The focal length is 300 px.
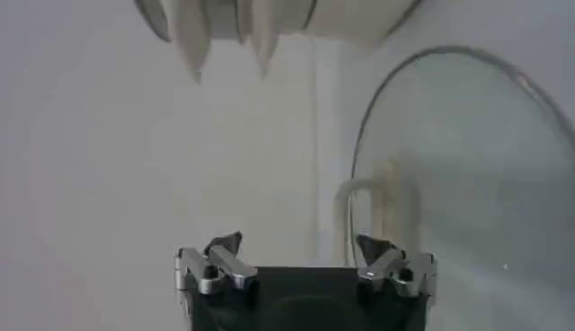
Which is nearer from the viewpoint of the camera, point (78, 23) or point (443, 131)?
point (443, 131)

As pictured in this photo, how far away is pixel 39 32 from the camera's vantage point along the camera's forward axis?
0.522 meters

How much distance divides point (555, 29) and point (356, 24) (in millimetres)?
146

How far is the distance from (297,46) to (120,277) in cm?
56.7

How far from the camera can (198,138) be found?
57.5 centimetres

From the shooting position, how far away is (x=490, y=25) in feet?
0.582

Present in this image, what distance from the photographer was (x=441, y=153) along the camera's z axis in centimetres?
22.3

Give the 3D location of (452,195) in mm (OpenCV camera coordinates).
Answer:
(119, 19, 213)

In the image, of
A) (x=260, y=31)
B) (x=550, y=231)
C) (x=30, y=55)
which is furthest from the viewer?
(x=30, y=55)

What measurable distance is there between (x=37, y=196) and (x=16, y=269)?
139 millimetres

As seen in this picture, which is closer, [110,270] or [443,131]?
[443,131]

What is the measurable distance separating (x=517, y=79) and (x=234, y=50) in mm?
514

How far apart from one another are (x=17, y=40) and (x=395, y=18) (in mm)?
633

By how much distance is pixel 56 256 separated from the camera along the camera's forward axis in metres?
0.551

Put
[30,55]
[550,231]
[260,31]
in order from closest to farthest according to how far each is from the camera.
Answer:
1. [550,231]
2. [260,31]
3. [30,55]

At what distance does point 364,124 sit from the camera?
35.2cm

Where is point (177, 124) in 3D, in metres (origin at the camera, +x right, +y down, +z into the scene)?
(-0.214, -0.086, 0.571)

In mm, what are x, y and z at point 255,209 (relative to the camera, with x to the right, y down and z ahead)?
(-65, 78, 588)

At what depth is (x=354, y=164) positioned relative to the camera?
0.387 metres

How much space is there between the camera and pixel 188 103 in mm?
572

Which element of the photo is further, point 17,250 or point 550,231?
point 17,250

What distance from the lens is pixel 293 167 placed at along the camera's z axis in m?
0.595

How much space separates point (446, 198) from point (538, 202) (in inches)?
2.62
